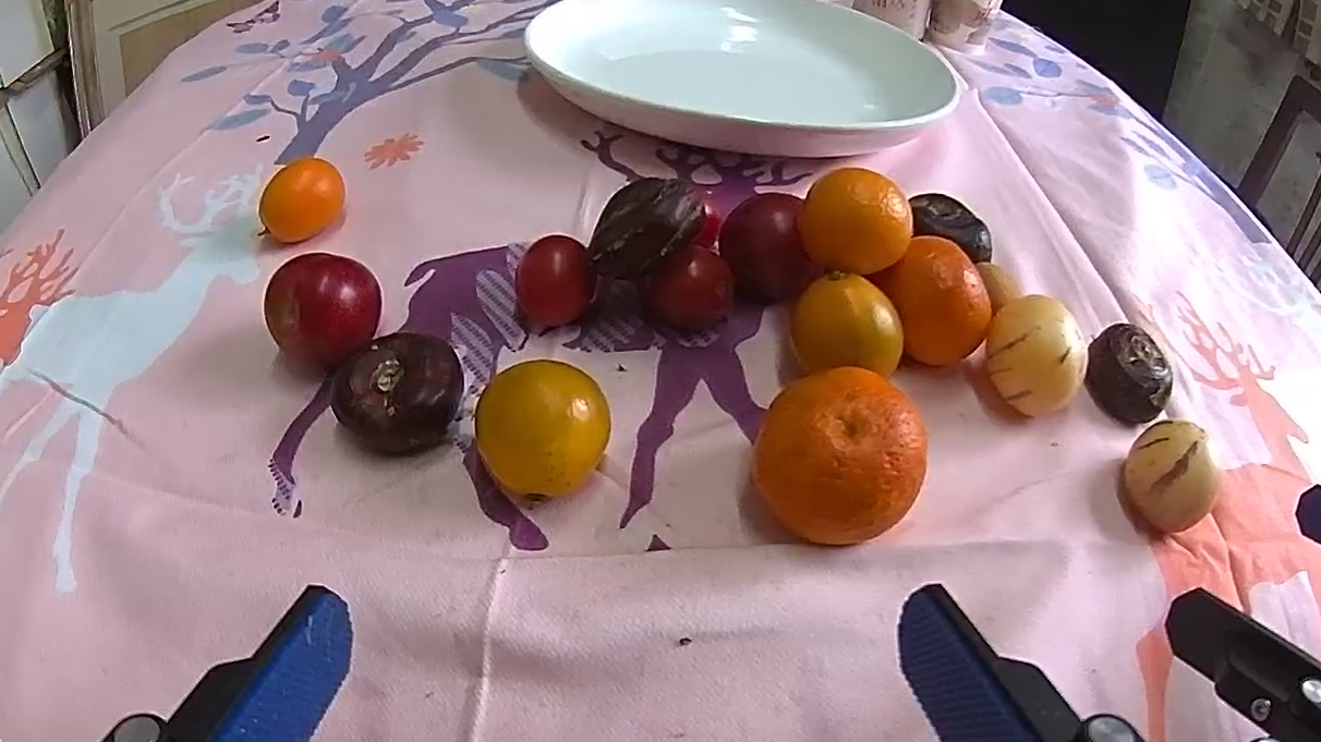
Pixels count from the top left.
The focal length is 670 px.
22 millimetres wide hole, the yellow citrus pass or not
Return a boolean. False
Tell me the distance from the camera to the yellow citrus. Approximately 170 millimetres.
